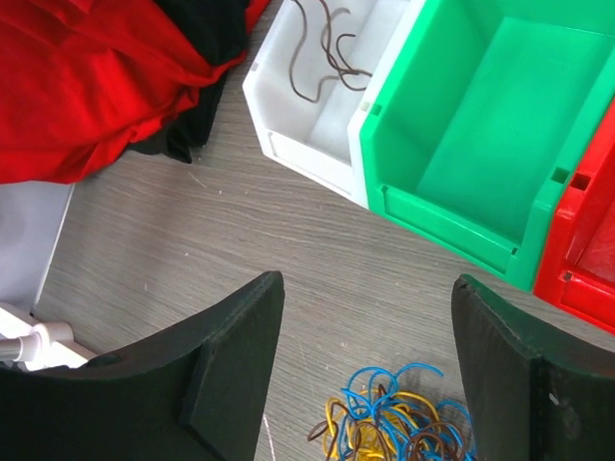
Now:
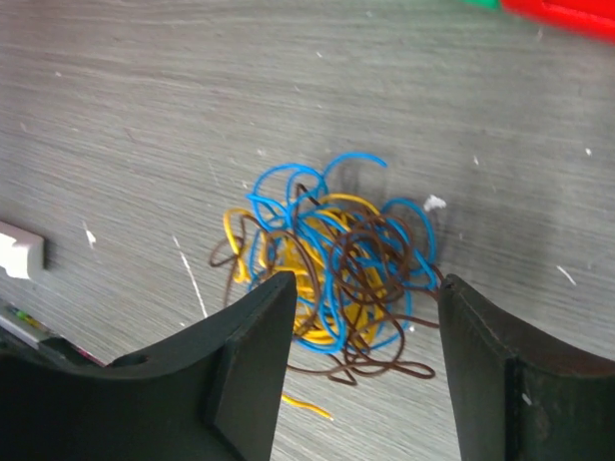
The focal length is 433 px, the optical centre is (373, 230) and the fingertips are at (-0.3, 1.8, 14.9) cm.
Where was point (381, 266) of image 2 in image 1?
[439, 459]
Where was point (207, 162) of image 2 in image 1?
[298, 344]
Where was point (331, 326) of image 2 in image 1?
out of view
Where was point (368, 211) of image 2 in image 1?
[431, 412]
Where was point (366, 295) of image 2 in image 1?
out of view
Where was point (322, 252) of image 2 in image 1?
[397, 443]
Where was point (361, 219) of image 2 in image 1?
[427, 421]
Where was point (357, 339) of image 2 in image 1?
out of view
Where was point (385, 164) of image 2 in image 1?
[442, 373]
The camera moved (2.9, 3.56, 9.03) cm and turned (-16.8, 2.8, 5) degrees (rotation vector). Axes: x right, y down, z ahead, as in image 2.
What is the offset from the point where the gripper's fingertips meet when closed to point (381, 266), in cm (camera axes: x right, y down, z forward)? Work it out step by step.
In image 1: (439, 459)
Lens distortion: small
Without the rotation = (439, 459) rotated by (16.8, -2.8, -5) degrees = (424, 309)
Shift in x = 424 − 381 = 43 px
Pixels from centre = 424 − 373 = 51 px
Depth = (focal length × move right − pixels from centre × move ahead) ÷ shift = (433 × 2.9 − 51 × 9.03) ÷ 43 = (1255.7 − 460.53) ÷ 43 = 795.17 ÷ 43 = 18.5 cm
Right of the camera = (x − centre x) × depth ÷ focal length = (381 − 373) × 18.5 ÷ 433 = 0.3 cm
Down from the camera = (y − centre y) × depth ÷ focal length = (266 − 230) × 18.5 ÷ 433 = 1.5 cm
From the fingertips = (right, down, depth) − fingertips = (0.3, 1.5, 18.5) − (-0.3, 1.8, 14.9) = (0.6, -0.3, 3.6) cm
Would the fingertips close on that exact spot? no
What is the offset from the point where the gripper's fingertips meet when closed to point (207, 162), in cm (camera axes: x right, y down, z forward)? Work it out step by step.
In image 1: (298, 344)
Lens distortion: small
Without the rotation = (298, 344) rotated by (16.8, -2.8, -5) degrees = (283, 222)
Shift in x = 283 − 207 = 76 px
Pixels from centre = 283 − 373 = -90 px
Depth = (focal length × move right − pixels from centre × move ahead) ÷ shift = (433 × 2.9 − (-90) × 9.03) ÷ 76 = (1255.7 − (-812.7)) ÷ 76 = 2068.4 ÷ 76 = 27.2 cm
Right of the camera = (x − centre x) × depth ÷ focal length = (207 − 373) × 27.2 ÷ 433 = -10.4 cm
Down from the camera = (y − centre y) × depth ÷ focal length = (162 − 230) × 27.2 ÷ 433 = -4.3 cm
From the fingertips = (right, down, depth) − fingertips = (-10.4, -4.3, 27.2) − (-0.3, 1.8, 14.9) = (-10.1, -6.1, 12.3) cm
Would the fingertips close on that exact spot? no
